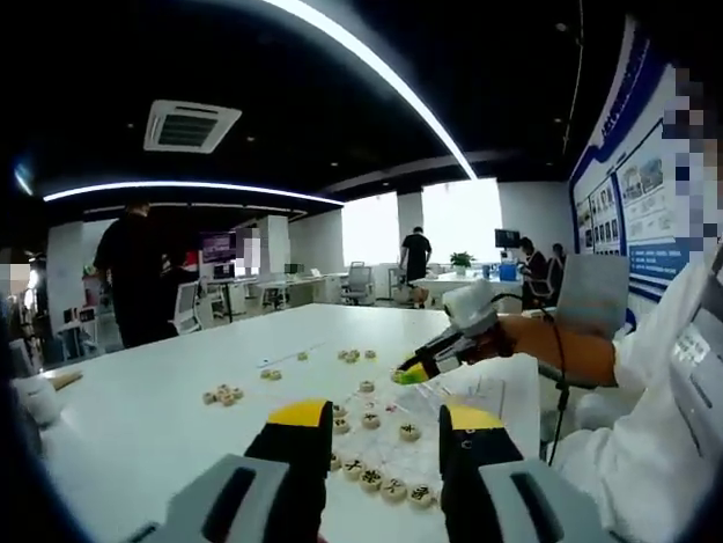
The spot at x=330, y=196 closer than the spot at x=346, y=342?
Answer:
No
Does the spot at x=253, y=230 appear closer to the camera than the spot at x=257, y=139 in this picture?
Answer:
No
Calculate the distance from the spot at x=330, y=196 to the spot at x=504, y=424.
Answer:
Approx. 5.96 m
Say the depth of the spot at x=504, y=424.
Answer:
Approx. 0.25 m
